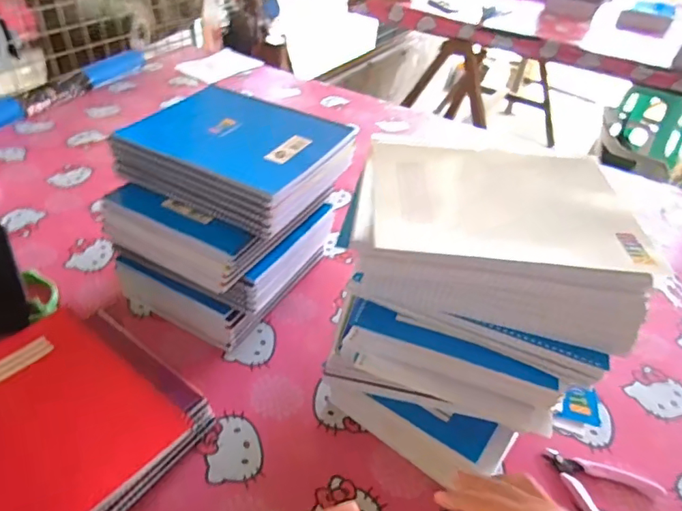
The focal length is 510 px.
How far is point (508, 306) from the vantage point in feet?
1.579

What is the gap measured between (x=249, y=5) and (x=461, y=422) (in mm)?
1527

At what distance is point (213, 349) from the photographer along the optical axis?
0.679m

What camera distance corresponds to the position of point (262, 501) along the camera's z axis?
0.532m

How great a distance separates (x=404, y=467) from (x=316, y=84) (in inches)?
44.92

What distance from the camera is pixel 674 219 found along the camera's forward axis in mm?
1037

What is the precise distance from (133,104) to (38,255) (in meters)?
0.606

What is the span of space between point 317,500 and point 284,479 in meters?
0.042

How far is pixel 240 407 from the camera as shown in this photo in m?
0.614

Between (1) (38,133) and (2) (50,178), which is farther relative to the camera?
(1) (38,133)

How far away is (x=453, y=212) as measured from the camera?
0.495 m

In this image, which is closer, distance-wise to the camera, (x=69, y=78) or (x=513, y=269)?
(x=513, y=269)

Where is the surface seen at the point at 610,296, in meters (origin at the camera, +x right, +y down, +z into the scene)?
(0.231, 0.036, 0.452)

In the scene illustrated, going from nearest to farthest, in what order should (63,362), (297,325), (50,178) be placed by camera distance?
(63,362)
(297,325)
(50,178)

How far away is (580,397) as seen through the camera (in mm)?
530

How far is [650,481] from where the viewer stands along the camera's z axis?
588mm

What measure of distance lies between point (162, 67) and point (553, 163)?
3.807ft

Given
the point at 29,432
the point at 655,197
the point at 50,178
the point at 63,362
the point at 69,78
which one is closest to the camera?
the point at 29,432

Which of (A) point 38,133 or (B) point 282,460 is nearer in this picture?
(B) point 282,460

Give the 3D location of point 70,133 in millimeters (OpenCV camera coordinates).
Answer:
(-601, -270, 1114)

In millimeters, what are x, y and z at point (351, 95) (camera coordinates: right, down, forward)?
(27, -429, 1384)

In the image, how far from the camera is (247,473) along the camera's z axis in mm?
553

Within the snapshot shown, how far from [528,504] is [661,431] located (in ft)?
1.274
